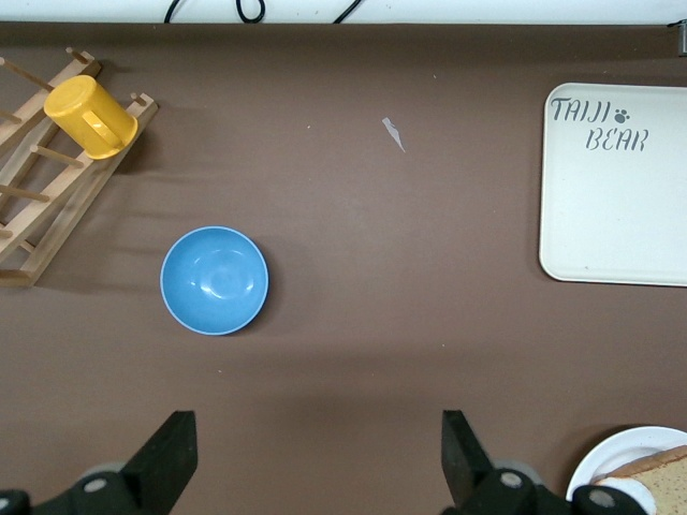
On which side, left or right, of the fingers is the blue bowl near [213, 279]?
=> left
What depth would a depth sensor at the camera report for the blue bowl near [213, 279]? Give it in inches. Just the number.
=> 21.7
